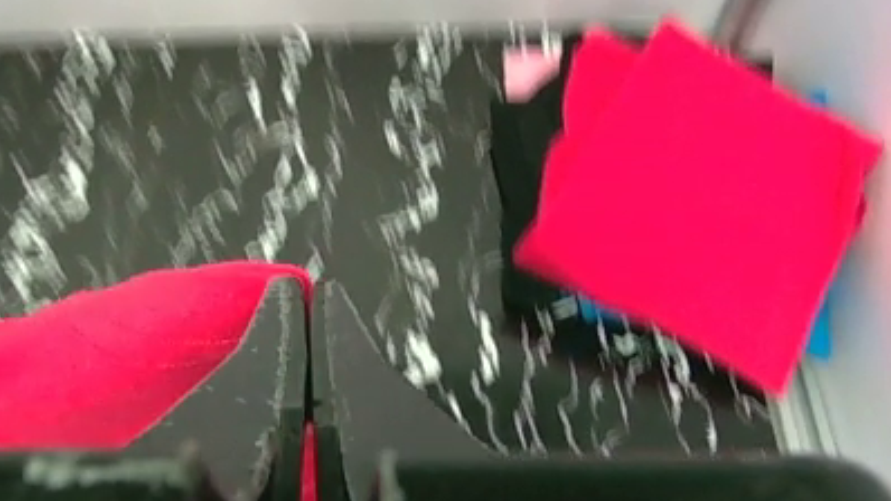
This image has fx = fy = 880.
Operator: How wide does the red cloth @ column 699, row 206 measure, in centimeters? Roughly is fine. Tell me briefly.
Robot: The red cloth @ column 699, row 206 is roughly 22 cm across.
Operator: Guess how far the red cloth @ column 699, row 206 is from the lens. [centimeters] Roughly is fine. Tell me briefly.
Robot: The red cloth @ column 699, row 206 appears at a camera distance of 64 cm.
